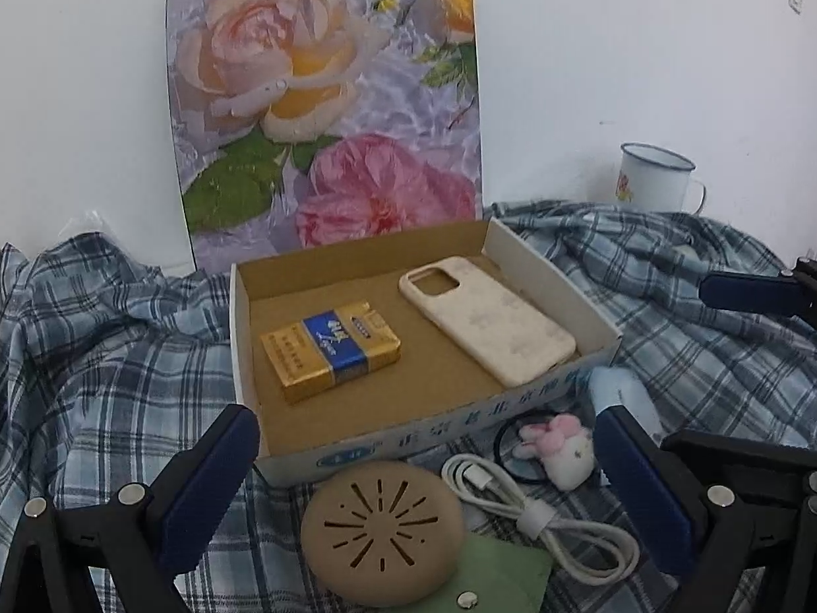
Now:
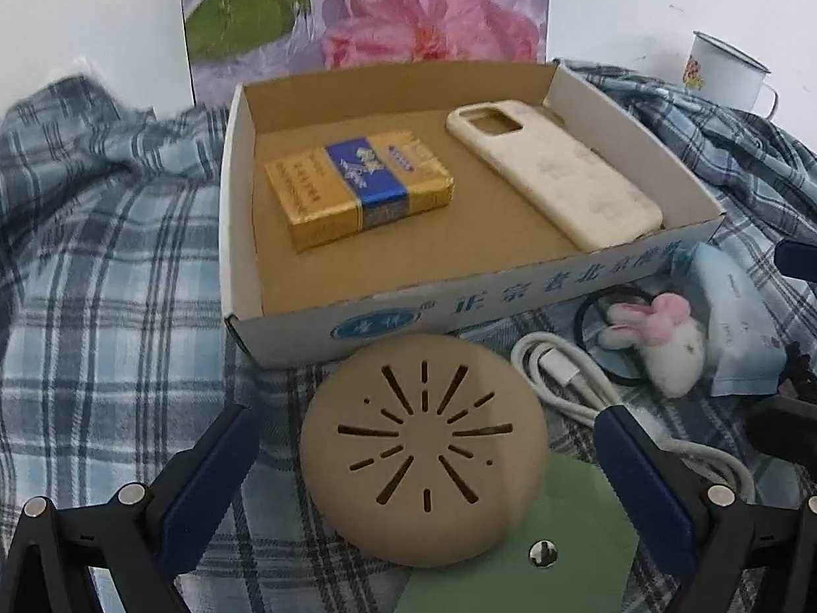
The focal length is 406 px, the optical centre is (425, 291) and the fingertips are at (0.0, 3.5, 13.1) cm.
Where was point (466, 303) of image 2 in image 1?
[405, 440]
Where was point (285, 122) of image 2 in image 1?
[271, 291]
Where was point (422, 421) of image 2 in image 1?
[379, 517]
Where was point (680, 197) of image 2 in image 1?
[588, 327]
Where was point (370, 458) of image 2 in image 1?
[345, 541]
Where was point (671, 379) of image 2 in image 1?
[562, 478]
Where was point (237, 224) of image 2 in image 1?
[244, 382]
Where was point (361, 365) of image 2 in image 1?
[337, 483]
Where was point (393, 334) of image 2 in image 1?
[359, 462]
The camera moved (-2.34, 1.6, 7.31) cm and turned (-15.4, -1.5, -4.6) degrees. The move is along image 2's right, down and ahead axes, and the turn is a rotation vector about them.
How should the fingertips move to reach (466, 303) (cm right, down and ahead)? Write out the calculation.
Match in image 1: (405, 440)
Lens distortion: small
Without the rotation = (405, 440) rotated by (15.4, 1.5, 4.6) degrees = (410, 323)
Disparity in x = 410 − 466 = -56 px
Pixels from centre = 410 − 425 = -15 px
Depth = (focal length × move right − pixels from centre × move ahead) / disparity = (406 × (-2.34) − (-15) × 7.31) / (-56) = (-950.04 − (-109.65)) / (-56) = -840.39 / (-56) = 15.0 cm
Right of the camera = (x − centre x) × depth / focal length = (466 − 425) × 15.0 / 406 = 1.5 cm
Down from the camera = (y − centre y) × depth / focal length = (303 − 291) × 15.0 / 406 = 0.4 cm
From the fingertips = (right, down, depth) − fingertips = (1.5, 0.4, 15.0) − (0.0, 3.5, 13.1) = (1.5, -3.1, 1.9) cm
Would the fingertips close on that exact spot? no
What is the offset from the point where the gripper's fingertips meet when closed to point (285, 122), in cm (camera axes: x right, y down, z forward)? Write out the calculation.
Match in image 1: (271, 291)
Lens distortion: too large to triangulate
Depth by eye ≈ 24.1 cm
Right of the camera ≈ -9.3 cm
Down from the camera ≈ -11.2 cm
From the fingertips = (right, down, depth) − fingertips = (-9.3, -11.2, 24.1) − (0.0, 3.5, 13.1) = (-9.3, -14.7, 11.0) cm
Would the fingertips close on that exact spot? no
